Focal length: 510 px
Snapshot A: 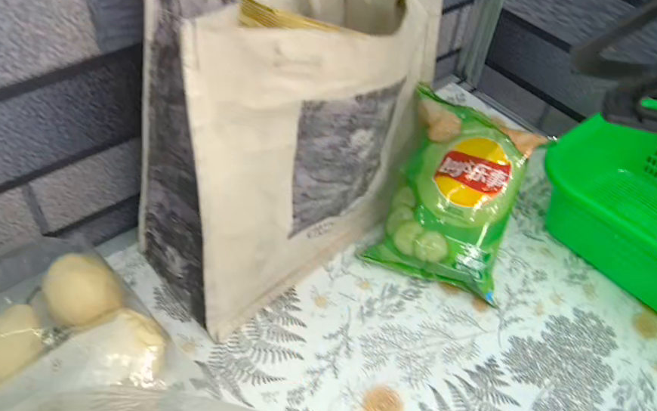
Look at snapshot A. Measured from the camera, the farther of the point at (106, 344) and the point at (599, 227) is the point at (599, 227).
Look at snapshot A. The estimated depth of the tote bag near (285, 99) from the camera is 41 centimeters.
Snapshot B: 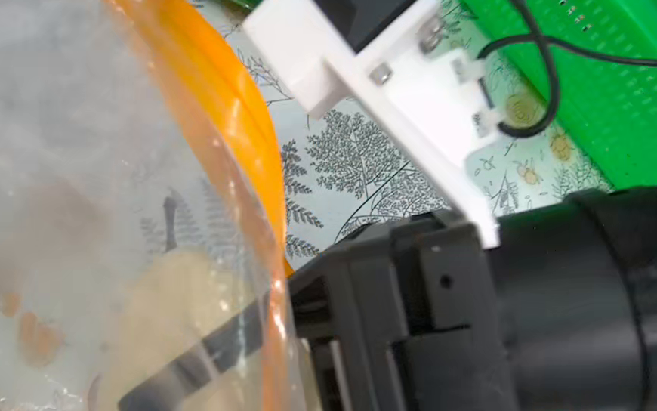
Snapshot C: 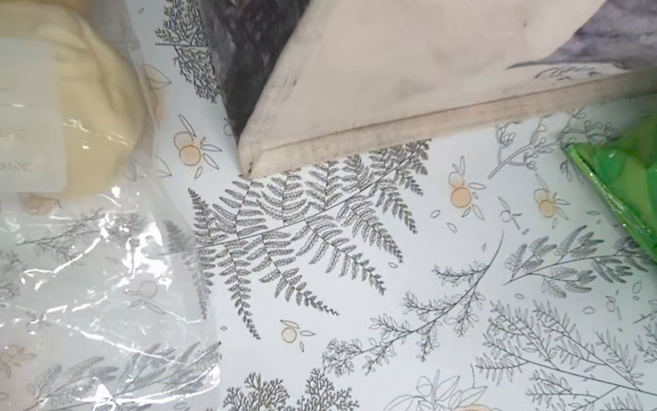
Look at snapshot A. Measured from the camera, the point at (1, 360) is 43 centimeters away.
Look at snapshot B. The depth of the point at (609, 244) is 14 centimeters.
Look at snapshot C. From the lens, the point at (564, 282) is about 31 centimeters away.
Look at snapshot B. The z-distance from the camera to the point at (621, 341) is 13 centimeters.
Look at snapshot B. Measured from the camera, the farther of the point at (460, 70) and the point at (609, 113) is the point at (609, 113).
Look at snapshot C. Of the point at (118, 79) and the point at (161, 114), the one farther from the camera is the point at (161, 114).
